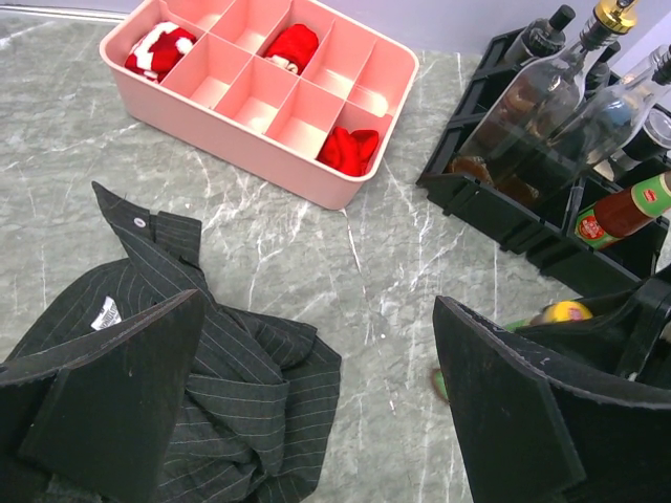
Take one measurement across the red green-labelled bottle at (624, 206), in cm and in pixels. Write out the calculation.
Actual size ~ 4.7 cm
Edges: (618, 193), (636, 231)
Size in pixels = sqrt((636 - 618)**2 + (231 - 193)**2) = 42 px
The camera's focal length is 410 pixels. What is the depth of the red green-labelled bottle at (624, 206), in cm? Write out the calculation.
Distance from the camera = focal length * actual size / size in pixels = 410 * 4.7 / 42 = 45.9 cm
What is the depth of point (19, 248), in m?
0.388
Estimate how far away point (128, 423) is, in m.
0.096
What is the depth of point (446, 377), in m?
0.131
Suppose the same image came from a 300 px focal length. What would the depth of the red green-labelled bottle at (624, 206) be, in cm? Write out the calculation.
Distance from the camera = focal length * actual size / size in pixels = 300 * 4.7 / 42 = 33.6 cm
